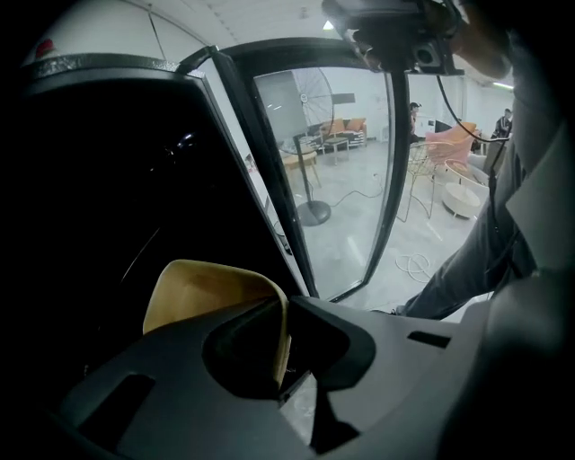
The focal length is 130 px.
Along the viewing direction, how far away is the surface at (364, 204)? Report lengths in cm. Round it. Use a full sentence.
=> The surface at (364, 204) appears at a camera distance of 35 centimetres.
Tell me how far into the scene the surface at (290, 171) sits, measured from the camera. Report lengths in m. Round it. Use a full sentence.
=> The camera is separated from the surface at (290, 171) by 0.23 metres.
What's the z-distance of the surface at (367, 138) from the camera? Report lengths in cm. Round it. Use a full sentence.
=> From the viewpoint of this photo, the surface at (367, 138) is 24 centimetres away.
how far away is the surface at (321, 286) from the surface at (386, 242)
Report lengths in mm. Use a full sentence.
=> A straight line from the surface at (386, 242) to the surface at (321, 286) would be 335 millimetres long.
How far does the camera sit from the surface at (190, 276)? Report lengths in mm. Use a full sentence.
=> The surface at (190, 276) is at a depth of 144 millimetres.
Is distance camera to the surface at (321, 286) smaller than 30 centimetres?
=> Nope.
